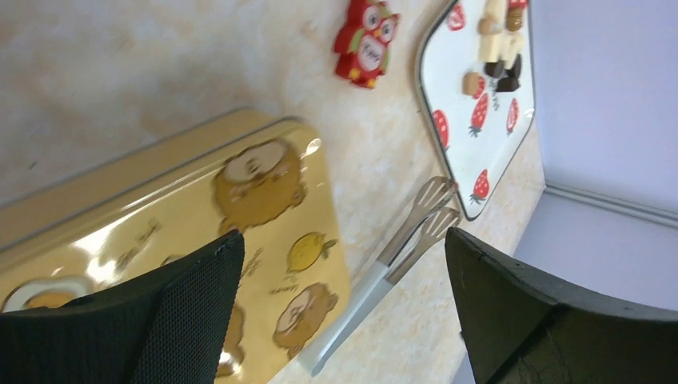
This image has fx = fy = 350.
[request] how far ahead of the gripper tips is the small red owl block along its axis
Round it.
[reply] About 20 cm, forward only.
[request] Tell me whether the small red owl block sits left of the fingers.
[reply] No
